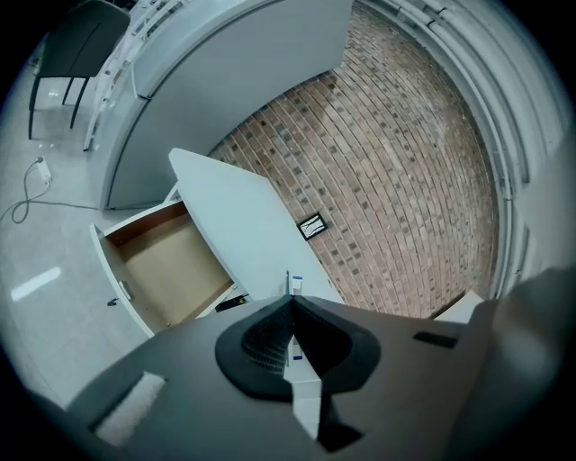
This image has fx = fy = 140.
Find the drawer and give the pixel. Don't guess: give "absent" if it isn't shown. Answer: (166, 269)
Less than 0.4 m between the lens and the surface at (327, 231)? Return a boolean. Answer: false
